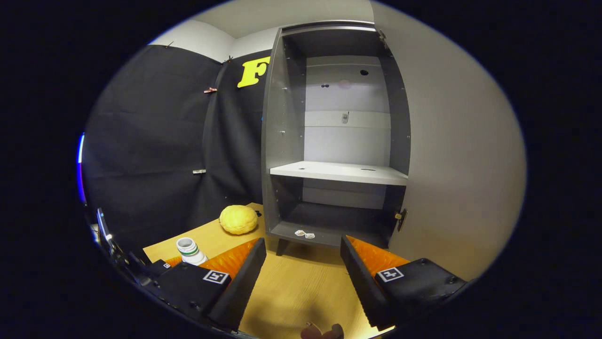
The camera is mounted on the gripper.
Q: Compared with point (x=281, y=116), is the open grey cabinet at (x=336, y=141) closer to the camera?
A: nope
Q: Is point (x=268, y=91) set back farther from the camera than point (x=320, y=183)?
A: nope
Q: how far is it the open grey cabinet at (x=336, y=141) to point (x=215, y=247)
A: 66 centimetres
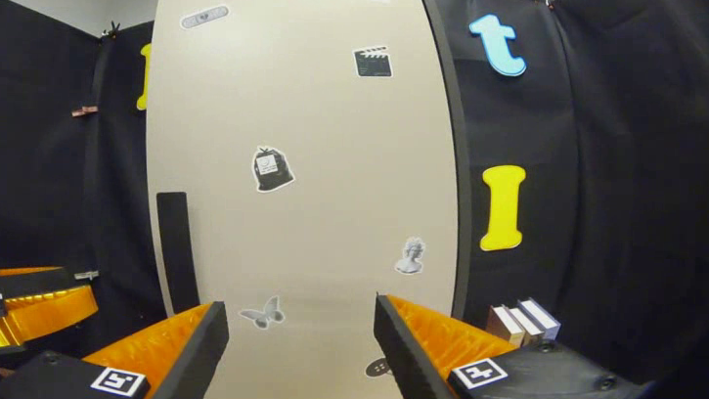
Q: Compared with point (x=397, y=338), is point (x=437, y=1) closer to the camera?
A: nope
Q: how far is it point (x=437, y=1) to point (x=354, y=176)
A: 108 centimetres
